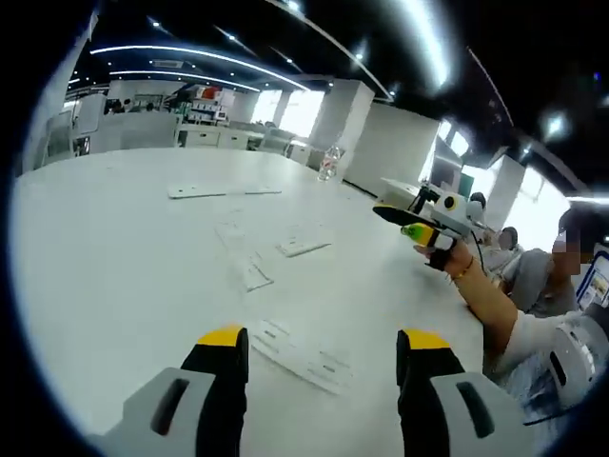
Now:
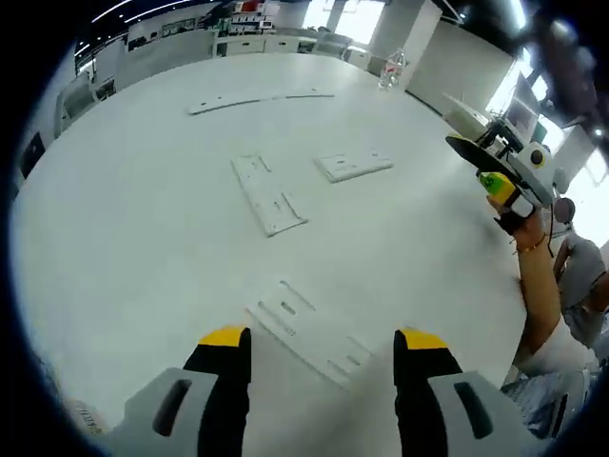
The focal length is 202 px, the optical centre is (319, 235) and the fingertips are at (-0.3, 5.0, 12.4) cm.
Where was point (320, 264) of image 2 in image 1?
[290, 308]
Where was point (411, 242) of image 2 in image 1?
[361, 294]
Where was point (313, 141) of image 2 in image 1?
[270, 228]
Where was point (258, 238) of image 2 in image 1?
[239, 292]
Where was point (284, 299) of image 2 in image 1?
[266, 329]
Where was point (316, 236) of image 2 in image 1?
[283, 291]
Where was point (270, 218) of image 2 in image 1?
[247, 277]
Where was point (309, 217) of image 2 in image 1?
[275, 279]
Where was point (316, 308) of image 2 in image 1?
[295, 336]
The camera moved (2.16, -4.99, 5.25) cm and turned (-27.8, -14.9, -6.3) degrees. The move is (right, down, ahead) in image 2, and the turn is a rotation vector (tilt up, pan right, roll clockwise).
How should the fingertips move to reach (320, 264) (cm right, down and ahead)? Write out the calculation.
In image 1: (290, 308)
Lens distortion: too large to triangulate
Depth ≈ 16.2 cm
Right of the camera = (x - centre x) × depth / focal length = (320 - 319) × 16.2 / 202 = 0.1 cm
Down from the camera = (y - centre y) × depth / focal length = (264 - 235) × 16.2 / 202 = 2.3 cm
Offset = (right, down, depth) - fingertips = (0.1, 2.3, 16.2) - (-0.3, 5.0, 12.4) = (0.4, -2.7, 3.8) cm
Would the fingertips close on that exact spot? no
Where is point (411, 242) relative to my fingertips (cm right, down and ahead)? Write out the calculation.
In image 1: (361, 294)
Lens distortion: too large to triangulate
Depth ≈ 19.6 cm
Right of the camera ≈ 9.7 cm
Down from the camera ≈ 0.7 cm
Offset = (right, down, depth) - fingertips = (9.7, 0.7, 19.6) - (-0.3, 5.0, 12.4) = (10.0, -4.3, 7.2) cm
Would the fingertips close on that exact spot? no
